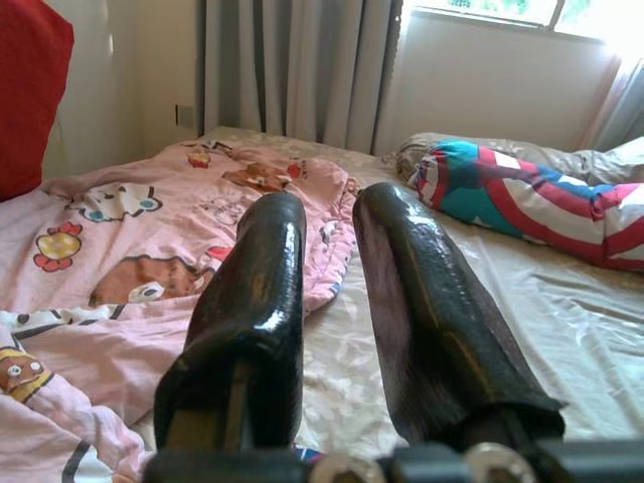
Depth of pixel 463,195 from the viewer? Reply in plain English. Looks like 104.0 centimeters.
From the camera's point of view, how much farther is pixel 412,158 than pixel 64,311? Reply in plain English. The gap is 70.8 centimeters.
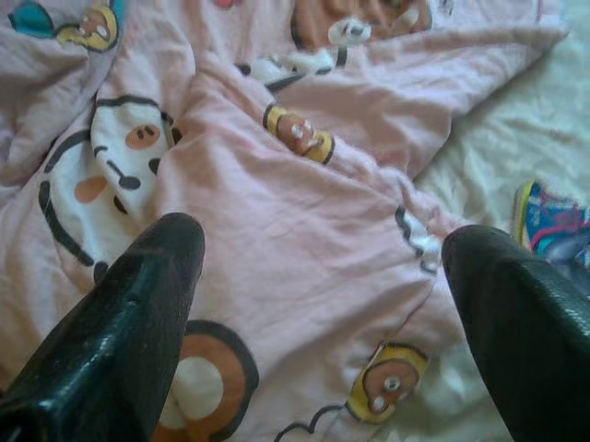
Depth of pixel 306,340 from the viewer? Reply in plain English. Looks like 26.9 centimeters.
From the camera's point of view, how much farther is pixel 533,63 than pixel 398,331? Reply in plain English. The gap is 19.4 centimeters.
